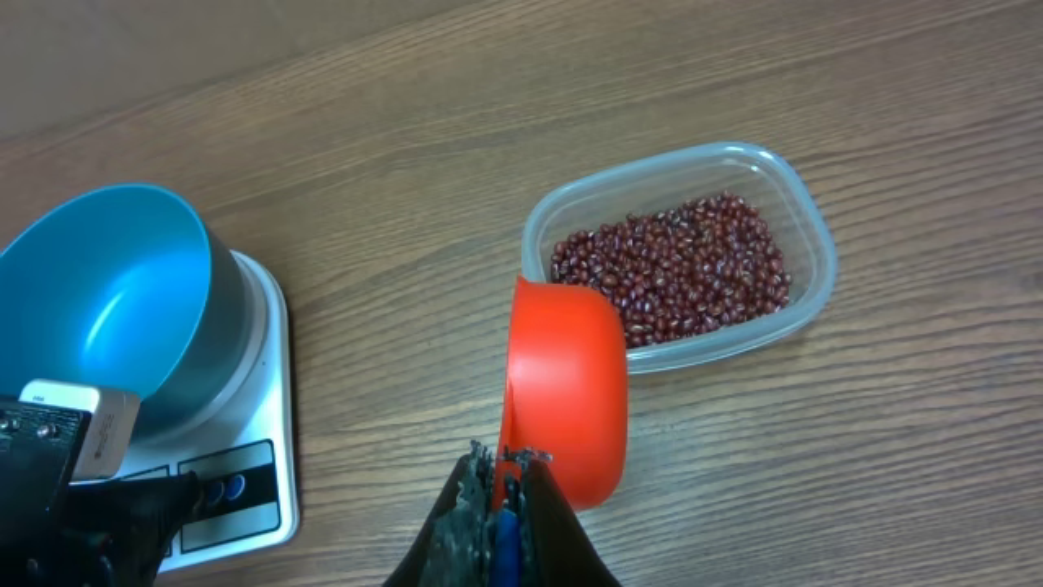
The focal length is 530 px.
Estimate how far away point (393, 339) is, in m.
0.374
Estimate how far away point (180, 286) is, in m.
0.370
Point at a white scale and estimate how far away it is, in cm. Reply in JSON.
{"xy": [274, 375], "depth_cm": 35.4}
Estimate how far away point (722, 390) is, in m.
0.322
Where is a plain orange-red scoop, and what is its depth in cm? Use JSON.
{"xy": [563, 392], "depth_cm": 11.4}
